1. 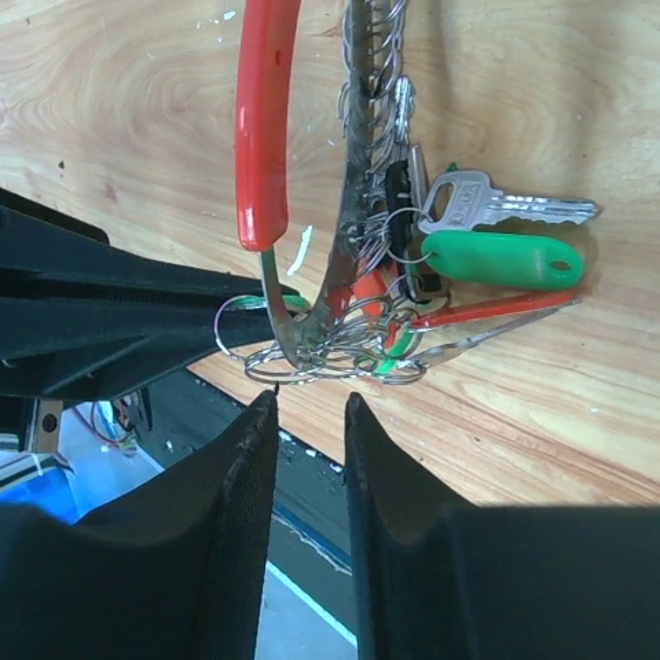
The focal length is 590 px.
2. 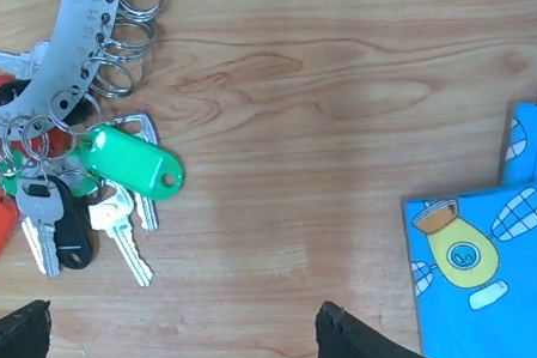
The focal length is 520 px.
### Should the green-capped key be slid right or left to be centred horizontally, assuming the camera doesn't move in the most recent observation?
Right

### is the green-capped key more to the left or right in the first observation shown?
Right

